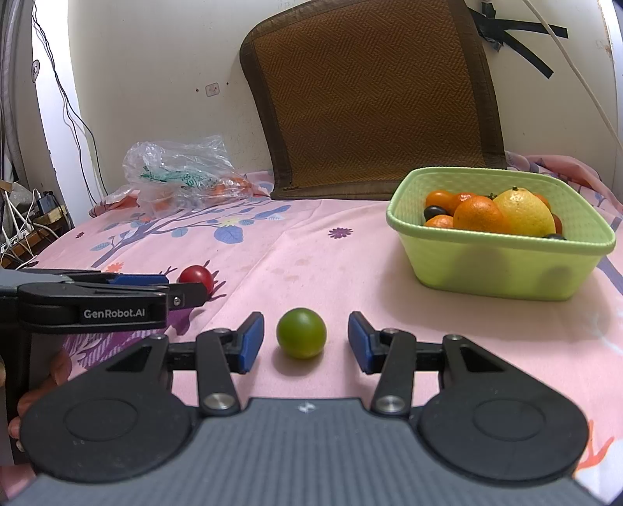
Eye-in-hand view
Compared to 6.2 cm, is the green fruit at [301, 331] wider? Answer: no
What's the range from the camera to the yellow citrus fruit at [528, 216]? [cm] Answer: roughly 15.4 cm
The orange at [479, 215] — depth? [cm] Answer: roughly 15.5 cm
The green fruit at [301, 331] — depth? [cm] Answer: roughly 15.1 cm
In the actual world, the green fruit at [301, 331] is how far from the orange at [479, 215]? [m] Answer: roughly 0.127 m
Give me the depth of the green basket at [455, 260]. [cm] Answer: roughly 16.3 cm
